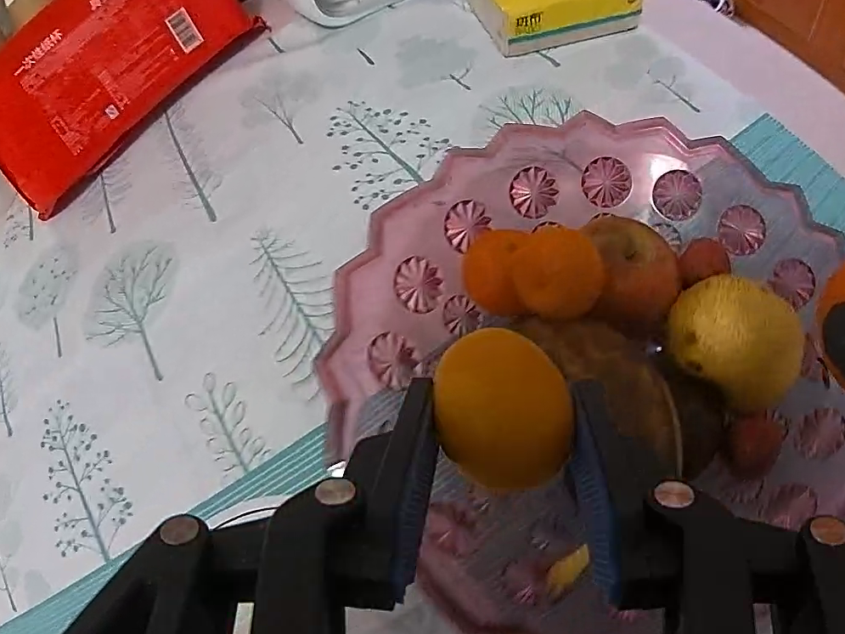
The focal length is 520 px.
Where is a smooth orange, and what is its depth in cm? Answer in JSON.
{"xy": [504, 410], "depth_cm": 9.9}
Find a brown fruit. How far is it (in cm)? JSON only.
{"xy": [626, 376], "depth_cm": 19.8}
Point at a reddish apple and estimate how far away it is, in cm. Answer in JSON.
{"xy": [639, 266], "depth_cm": 24.8}
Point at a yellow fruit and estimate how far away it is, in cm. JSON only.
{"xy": [736, 342], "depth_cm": 20.9}
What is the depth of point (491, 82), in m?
0.41
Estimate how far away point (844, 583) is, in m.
0.05
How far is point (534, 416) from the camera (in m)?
0.10
